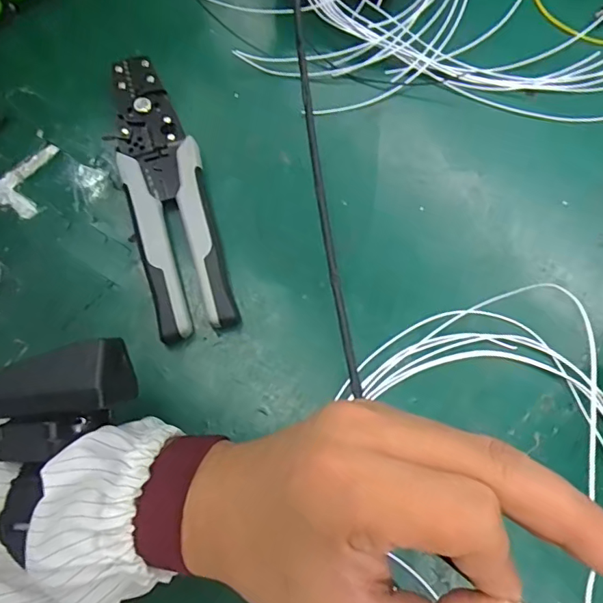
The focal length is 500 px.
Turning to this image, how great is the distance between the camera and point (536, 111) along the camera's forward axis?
13.53 inches

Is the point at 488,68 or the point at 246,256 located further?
the point at 488,68

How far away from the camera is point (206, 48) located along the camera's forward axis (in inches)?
14.40

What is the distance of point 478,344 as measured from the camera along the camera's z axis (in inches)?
11.65

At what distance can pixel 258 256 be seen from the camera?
1.020 feet

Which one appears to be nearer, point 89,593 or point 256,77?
point 89,593

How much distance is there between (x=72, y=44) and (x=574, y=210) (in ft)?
1.312

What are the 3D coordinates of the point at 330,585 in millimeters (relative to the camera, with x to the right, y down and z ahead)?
(9, 87, 151)

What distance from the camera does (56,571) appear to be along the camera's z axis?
0.183 meters

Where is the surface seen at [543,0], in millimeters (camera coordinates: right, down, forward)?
(183, -227, 374)

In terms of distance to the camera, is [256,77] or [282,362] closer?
[282,362]

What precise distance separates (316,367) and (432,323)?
0.245ft

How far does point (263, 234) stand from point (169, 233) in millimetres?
59

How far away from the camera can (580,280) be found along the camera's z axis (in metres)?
0.311

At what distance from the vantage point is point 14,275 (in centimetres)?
30.1

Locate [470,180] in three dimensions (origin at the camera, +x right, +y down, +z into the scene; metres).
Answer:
(0.113, -0.081, 0.331)

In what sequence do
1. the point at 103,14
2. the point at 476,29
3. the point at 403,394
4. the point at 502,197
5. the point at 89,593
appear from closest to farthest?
1. the point at 89,593
2. the point at 403,394
3. the point at 502,197
4. the point at 476,29
5. the point at 103,14

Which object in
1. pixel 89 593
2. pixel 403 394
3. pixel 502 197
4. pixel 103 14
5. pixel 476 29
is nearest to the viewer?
pixel 89 593

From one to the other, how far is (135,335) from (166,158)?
0.386ft

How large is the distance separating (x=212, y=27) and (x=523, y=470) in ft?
1.196

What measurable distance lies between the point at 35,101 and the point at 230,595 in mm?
344

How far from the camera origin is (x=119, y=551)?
18.9cm

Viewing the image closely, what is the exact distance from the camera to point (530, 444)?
280 mm
